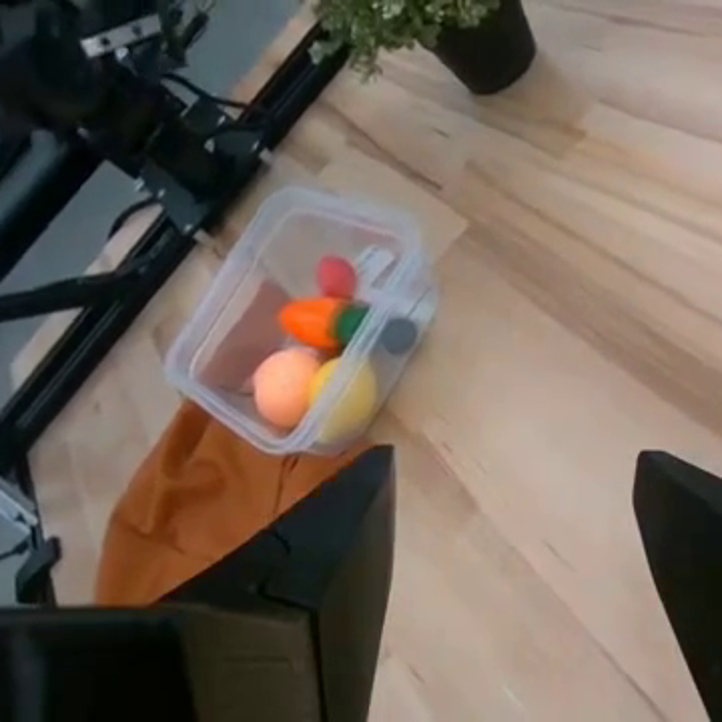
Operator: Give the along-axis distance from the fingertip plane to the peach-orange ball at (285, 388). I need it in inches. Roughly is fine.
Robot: 12 inches ahead.
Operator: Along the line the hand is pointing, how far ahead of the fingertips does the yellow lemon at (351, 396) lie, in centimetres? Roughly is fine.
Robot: Approximately 28 centimetres.
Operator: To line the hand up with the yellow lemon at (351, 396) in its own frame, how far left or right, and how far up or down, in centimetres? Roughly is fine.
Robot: Aligning the claw with the yellow lemon at (351, 396) in the tool frame takes 7 centimetres to the left and 10 centimetres down.
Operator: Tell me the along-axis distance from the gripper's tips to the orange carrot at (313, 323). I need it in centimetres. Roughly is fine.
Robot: About 34 centimetres along the axis.
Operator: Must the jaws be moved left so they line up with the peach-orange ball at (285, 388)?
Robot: Yes
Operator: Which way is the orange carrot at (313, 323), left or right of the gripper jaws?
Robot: Confirmed: left.
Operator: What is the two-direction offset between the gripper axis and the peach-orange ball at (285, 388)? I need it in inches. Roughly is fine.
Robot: Aligning the claw with the peach-orange ball at (285, 388) in the gripper's frame takes 5 inches to the left and 4 inches down.
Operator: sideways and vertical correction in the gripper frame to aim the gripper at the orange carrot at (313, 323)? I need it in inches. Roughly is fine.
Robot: To center the orange carrot at (313, 323) on the tool axis, the gripper moves 4 inches to the left and 3 inches down.
